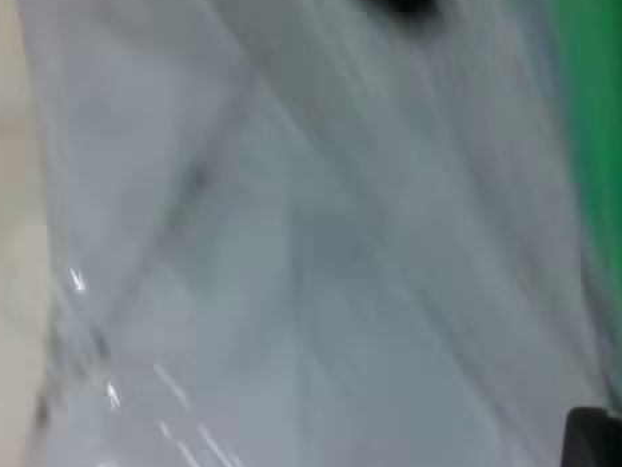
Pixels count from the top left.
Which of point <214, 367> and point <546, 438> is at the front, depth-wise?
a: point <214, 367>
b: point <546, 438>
b
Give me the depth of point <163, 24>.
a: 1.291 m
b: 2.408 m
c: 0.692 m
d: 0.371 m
d
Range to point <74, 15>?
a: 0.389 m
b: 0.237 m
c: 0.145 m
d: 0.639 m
a
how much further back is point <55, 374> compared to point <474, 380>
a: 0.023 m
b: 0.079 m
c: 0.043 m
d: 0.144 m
c
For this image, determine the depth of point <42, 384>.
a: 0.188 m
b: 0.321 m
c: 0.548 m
b
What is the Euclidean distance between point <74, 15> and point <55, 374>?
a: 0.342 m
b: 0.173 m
b
